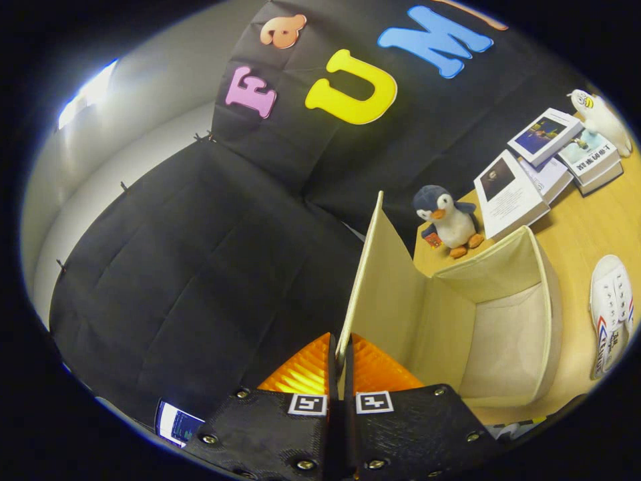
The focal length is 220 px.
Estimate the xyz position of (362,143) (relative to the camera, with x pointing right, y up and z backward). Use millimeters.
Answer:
(159, 453, -795)

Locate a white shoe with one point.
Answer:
(611,314)

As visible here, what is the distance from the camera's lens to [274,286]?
2.794 ft

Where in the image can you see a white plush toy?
[604,120]

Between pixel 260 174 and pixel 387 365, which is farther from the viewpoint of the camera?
pixel 260 174

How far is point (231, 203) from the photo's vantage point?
95.6 centimetres

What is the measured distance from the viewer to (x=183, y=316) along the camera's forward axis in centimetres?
66.7

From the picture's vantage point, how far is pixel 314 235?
1.027 metres

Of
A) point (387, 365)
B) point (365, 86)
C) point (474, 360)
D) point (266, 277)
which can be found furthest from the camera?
point (266, 277)

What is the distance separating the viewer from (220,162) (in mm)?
1047

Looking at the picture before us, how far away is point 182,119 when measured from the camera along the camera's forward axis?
1486 millimetres

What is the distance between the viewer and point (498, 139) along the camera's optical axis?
0.494 meters

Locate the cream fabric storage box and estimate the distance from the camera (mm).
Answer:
(507,334), 239 mm

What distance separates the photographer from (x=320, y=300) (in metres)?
0.883

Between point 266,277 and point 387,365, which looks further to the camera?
point 266,277

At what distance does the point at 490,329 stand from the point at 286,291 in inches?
28.83

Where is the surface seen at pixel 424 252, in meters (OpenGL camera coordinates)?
(0.376, -0.049, -0.733)

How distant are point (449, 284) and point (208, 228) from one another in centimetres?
90.2

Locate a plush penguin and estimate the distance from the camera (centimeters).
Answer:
[451, 220], 49.5 centimeters

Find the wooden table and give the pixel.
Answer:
[581, 233]

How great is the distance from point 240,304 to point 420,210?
0.723 meters

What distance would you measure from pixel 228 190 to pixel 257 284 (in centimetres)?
54.4
